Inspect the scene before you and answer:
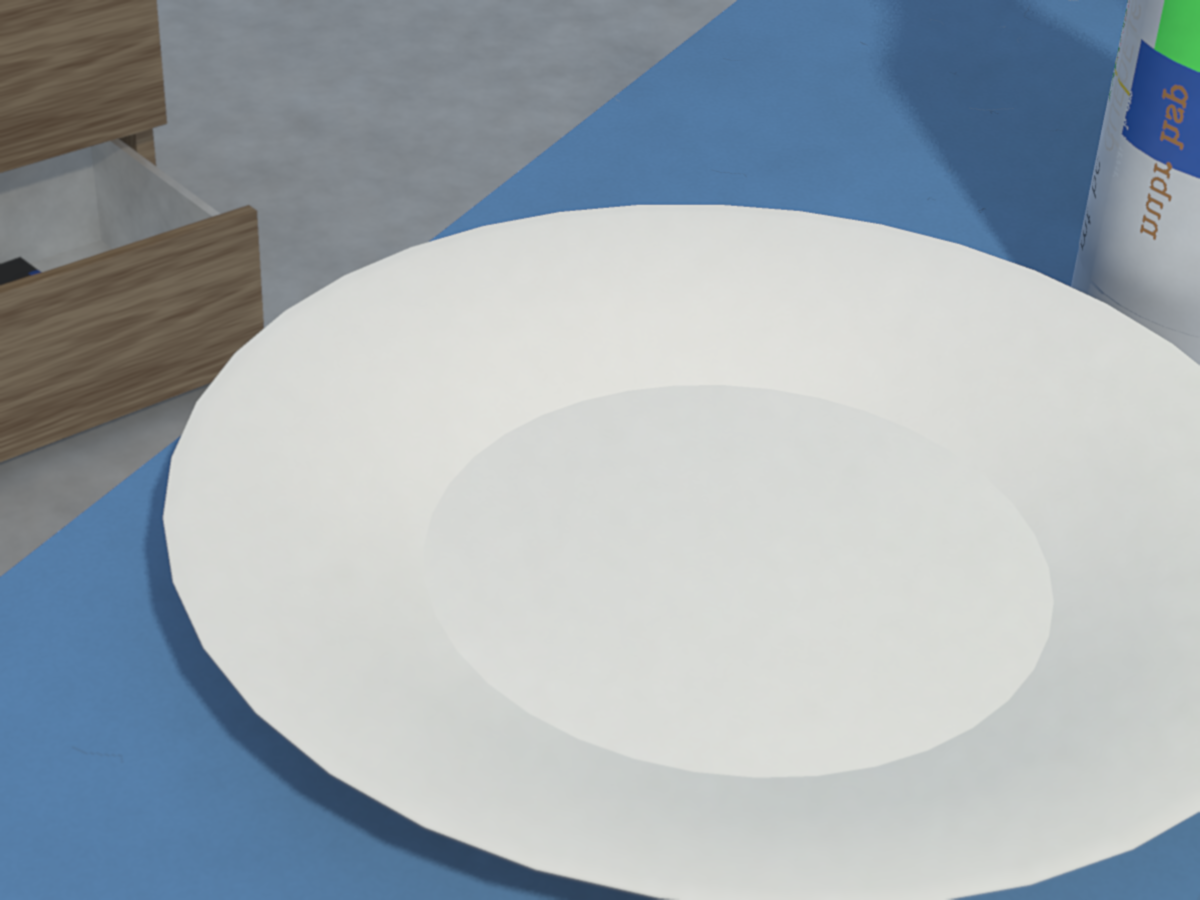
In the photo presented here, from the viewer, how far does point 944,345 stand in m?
0.345

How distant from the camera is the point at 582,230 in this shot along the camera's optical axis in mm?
360

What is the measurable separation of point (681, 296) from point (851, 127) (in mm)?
101

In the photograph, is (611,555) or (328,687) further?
(611,555)

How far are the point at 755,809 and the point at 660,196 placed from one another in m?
0.179

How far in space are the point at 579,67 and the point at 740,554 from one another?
208.4 cm

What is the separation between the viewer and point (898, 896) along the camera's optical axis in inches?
9.22

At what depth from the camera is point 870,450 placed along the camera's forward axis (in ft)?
1.090

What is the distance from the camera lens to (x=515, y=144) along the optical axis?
218.0 centimetres

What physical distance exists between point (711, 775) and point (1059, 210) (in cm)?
18.4

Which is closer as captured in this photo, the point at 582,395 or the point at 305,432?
the point at 305,432

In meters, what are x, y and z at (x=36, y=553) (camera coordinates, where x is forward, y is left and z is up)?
(0.308, 0.084, -0.015)

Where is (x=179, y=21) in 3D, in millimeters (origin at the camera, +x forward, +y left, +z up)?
(2399, 488, 497)

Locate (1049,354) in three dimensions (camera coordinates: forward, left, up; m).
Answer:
(0.339, -0.074, 0.016)

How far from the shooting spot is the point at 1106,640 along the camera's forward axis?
0.950ft

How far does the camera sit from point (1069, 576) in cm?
30.5

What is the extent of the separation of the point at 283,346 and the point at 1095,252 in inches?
5.50

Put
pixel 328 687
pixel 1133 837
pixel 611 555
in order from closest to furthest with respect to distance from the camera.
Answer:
pixel 1133 837 < pixel 328 687 < pixel 611 555

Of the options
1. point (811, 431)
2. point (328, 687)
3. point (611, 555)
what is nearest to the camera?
point (328, 687)

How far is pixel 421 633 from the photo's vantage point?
287 millimetres

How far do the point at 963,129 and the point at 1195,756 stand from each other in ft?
0.689

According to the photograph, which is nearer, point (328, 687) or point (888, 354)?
point (328, 687)

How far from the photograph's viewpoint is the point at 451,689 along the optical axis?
0.276m
